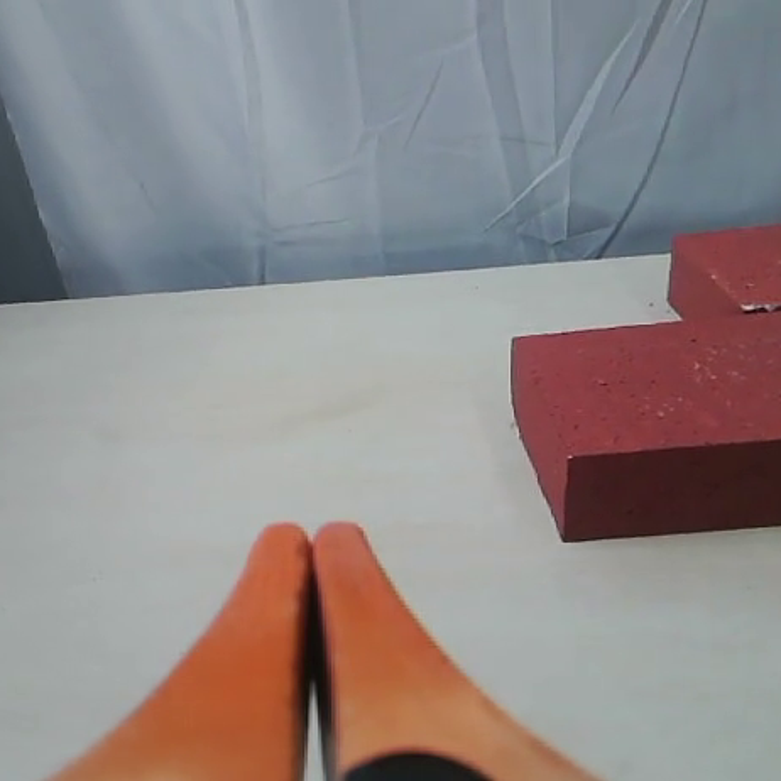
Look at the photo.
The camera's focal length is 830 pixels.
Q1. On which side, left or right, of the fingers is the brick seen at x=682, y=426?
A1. right

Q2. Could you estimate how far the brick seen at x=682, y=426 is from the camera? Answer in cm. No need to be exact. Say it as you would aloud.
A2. thirty-eight centimetres

